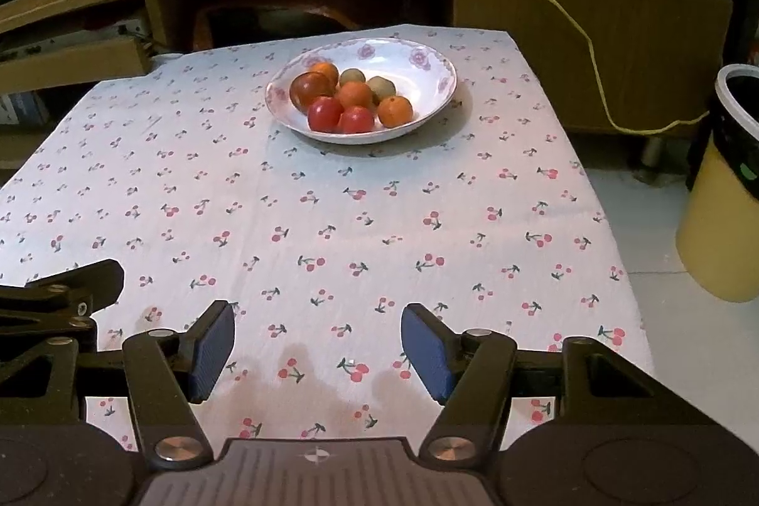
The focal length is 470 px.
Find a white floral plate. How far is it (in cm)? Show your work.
Location: (422, 73)
Edges: (265, 96), (455, 86)
Size in the image = sqrt((455 - 265)^2 + (96 - 86)^2) = 190 px
True size: about 17.8 cm
Depth = focal length * true size / size in the image = 470 * 17.8 / 190 = 44.0 cm
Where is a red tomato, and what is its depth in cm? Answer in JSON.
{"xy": [324, 112], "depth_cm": 39.6}
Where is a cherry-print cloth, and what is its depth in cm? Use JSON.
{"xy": [171, 174], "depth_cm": 41.8}
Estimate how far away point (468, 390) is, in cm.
7.3
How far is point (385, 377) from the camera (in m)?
0.246
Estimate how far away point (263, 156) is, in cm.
41.9
